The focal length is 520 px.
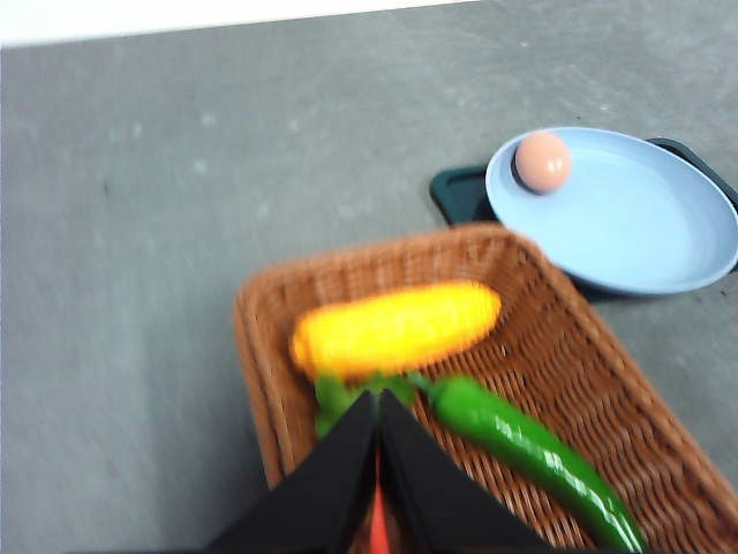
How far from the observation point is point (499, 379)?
33.3 cm

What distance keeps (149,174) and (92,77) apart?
0.608ft

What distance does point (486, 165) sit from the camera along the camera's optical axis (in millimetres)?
492

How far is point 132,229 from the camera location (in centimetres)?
41.3

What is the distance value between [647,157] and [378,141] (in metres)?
0.25

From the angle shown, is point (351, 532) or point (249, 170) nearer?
point (351, 532)

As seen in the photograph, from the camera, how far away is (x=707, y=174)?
50.9cm

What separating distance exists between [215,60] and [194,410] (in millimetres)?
434

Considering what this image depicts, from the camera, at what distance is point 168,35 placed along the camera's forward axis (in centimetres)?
62.6

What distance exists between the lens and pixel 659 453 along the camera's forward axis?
0.26m

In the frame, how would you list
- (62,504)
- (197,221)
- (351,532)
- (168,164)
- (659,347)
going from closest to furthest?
(351,532), (62,504), (659,347), (197,221), (168,164)

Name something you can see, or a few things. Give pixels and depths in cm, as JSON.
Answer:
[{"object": "egg", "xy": [542, 161], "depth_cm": 45.0}, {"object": "basket", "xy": [577, 347], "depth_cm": 30.6}]

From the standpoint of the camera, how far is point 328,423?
0.26 metres

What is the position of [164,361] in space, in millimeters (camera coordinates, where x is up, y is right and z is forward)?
(-55, -141, 338)

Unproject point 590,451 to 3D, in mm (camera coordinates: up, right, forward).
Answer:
(-98, 115, 293)

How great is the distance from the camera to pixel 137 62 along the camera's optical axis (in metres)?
0.58

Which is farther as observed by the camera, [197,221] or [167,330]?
[197,221]

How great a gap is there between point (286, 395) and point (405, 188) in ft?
0.84
